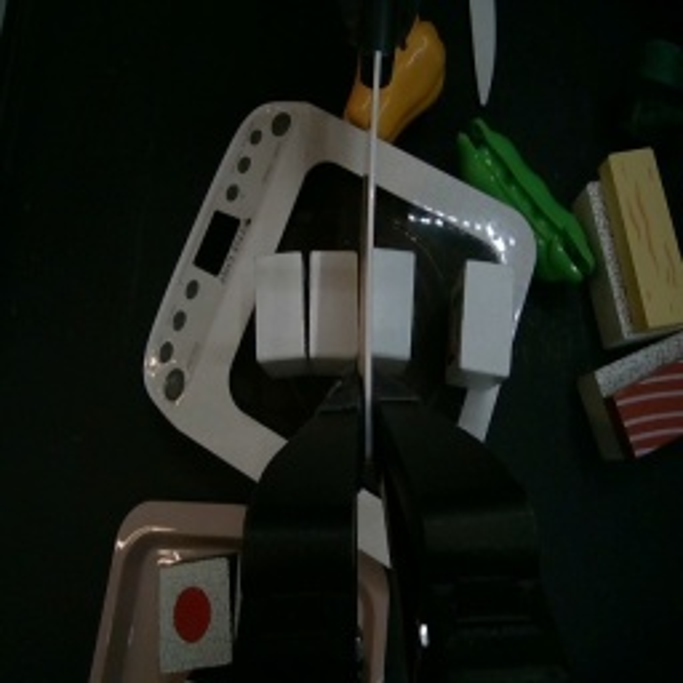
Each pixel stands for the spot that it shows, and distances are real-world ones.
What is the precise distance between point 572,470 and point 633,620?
0.063 m

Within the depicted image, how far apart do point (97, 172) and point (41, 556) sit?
18.3 centimetres

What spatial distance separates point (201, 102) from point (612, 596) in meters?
0.337

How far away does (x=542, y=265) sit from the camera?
0.773ft

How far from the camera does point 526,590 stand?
0.234 feet

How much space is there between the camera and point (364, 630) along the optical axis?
0.728 feet

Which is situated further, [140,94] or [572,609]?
[140,94]

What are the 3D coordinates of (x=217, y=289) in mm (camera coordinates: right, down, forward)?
(-70, -21, 232)

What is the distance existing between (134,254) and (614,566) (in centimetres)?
31.6

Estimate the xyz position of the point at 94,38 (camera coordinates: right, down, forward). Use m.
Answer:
(-0.180, -0.163, 0.299)

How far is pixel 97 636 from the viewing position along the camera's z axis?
23.0 cm

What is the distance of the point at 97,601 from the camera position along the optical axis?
234 mm

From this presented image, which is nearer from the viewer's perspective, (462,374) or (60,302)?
(462,374)

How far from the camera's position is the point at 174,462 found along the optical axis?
0.245m

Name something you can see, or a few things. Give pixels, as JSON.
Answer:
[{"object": "roll", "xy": [316, 308]}]

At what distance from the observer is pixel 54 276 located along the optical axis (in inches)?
10.54

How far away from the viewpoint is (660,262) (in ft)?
0.732
